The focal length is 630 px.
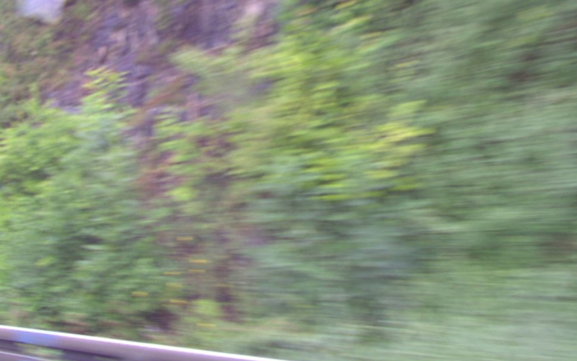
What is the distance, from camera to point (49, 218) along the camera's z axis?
7468 mm

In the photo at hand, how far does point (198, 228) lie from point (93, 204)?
4.40ft

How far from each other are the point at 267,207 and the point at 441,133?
1.80 metres

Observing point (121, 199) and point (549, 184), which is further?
point (121, 199)

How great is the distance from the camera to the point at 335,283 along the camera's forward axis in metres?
5.09

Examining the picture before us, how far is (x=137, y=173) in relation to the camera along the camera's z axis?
23.5 feet

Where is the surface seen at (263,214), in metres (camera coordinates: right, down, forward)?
(-0.27, 0.35, 6.54)

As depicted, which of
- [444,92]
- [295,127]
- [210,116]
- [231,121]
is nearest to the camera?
[444,92]

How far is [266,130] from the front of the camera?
7498 mm

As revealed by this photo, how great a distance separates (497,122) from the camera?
583cm

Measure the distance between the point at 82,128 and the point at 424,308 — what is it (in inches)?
283

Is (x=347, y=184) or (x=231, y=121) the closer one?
(x=347, y=184)

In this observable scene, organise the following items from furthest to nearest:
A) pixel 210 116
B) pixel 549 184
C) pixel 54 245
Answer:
pixel 210 116, pixel 54 245, pixel 549 184

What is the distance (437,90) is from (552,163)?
128cm

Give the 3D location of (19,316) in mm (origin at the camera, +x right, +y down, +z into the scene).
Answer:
(-2937, 1425, 6434)

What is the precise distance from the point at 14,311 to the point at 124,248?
1452 millimetres

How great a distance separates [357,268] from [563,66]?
2.37 m

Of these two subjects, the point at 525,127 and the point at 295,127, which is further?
the point at 295,127

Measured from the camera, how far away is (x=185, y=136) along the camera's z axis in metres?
7.78

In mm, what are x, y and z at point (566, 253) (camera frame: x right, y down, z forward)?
(2039, 548, 5021)

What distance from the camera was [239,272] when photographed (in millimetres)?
6292

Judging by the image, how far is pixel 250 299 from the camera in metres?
6.38

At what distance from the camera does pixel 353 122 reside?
673 centimetres
